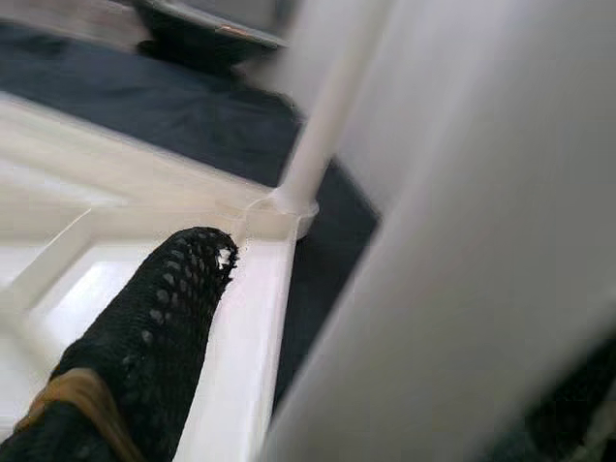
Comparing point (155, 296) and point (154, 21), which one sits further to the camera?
point (154, 21)

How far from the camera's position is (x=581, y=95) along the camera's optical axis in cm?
7.4

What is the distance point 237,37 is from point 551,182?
876 millimetres

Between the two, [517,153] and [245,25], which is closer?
[517,153]

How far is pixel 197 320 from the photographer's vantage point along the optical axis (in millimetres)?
76

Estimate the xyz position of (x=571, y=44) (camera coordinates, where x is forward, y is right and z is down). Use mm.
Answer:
(81, 56, -40)

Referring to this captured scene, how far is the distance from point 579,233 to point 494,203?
0.060ft

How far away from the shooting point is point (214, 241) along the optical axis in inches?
3.64

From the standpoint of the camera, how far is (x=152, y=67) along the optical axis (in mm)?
770

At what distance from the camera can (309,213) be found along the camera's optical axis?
1.434 ft

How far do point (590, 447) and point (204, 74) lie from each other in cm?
96.4

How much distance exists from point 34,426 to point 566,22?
12.0 cm

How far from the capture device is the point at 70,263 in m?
0.283

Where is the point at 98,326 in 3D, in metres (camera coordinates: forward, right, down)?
(0.062, -0.034, 0.015)

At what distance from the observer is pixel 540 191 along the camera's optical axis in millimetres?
81

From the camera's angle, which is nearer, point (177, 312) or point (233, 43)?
point (177, 312)

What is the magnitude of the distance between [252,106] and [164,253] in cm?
75.6

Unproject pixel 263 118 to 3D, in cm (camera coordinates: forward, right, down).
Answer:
(75.8, -8.6, -22.1)

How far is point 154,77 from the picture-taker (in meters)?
0.752

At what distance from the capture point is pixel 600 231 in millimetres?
81
